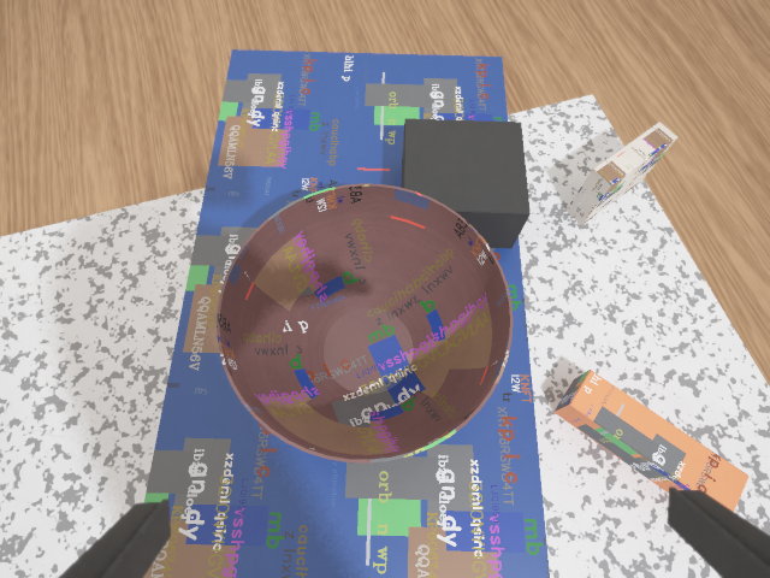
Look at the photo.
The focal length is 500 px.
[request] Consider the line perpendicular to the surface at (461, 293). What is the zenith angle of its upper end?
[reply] 60 degrees
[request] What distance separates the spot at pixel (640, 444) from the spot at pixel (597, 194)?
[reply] 7.5 inches
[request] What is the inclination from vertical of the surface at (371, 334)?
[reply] 90 degrees
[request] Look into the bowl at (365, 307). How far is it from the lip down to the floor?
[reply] 3.6 inches
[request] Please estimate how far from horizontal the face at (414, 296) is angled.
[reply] 46 degrees
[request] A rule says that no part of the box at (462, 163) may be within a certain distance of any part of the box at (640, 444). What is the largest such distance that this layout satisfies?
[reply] 4.7 inches
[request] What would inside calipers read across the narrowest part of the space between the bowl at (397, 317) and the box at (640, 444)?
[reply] 2.7 inches
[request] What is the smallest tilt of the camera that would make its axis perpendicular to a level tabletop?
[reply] 23 degrees
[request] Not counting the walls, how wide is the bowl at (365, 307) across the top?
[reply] 6.9 inches
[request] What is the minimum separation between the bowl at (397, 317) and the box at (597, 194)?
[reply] 5.1 inches
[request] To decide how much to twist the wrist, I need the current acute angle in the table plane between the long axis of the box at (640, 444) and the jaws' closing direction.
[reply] 38 degrees
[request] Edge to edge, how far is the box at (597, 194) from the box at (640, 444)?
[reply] 5.4 inches
